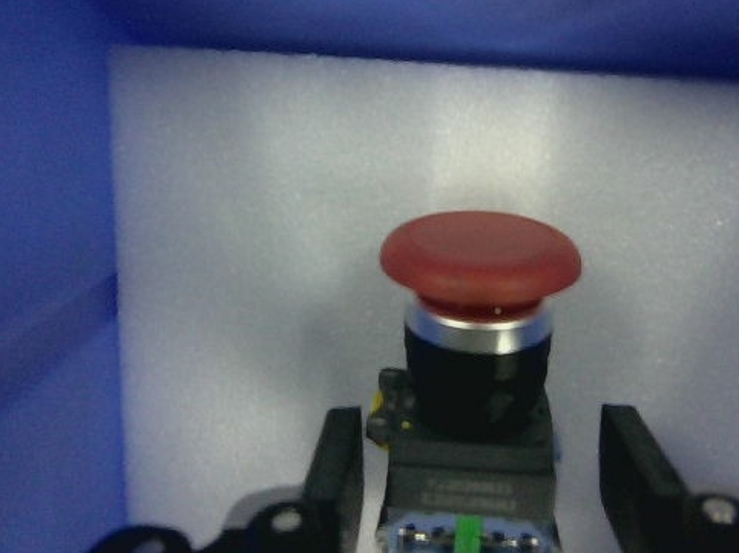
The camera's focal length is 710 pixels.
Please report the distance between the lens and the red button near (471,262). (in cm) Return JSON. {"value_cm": 13.0}
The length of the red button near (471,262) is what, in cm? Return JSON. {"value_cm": 3.8}
